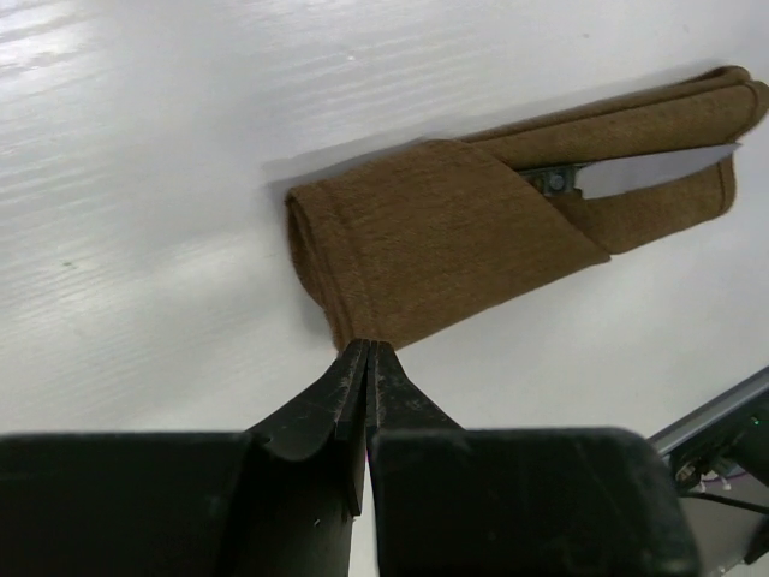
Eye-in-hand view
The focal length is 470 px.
Ignoring left-right and up-down, how far ahead of the fingers along the tool axis is the cloth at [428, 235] (cm)? No need to be exact. Spell it out. -> five centimetres
Along the gripper's pointing direction, would the knife lie beyond a 5.8 centimetres advance? Write 1 for yes and 0 for no. -> 1
Is the closest approach of the TCP's axis to the cloth within 5 centimetres? Write 1 for yes and 0 for no. -> 1
Determine the left-right offset of the knife from the fingertips. Report lengths in cm. No need to be exact. Spell it out. -> right: eleven centimetres
